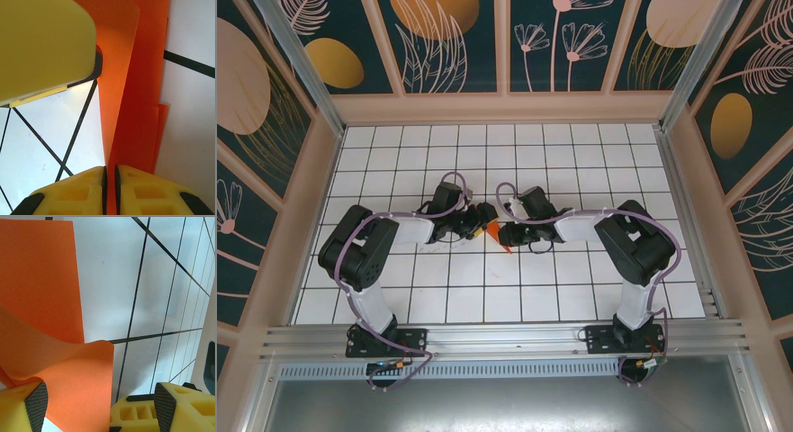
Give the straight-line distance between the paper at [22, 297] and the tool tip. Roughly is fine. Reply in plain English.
roughly 0.06 m
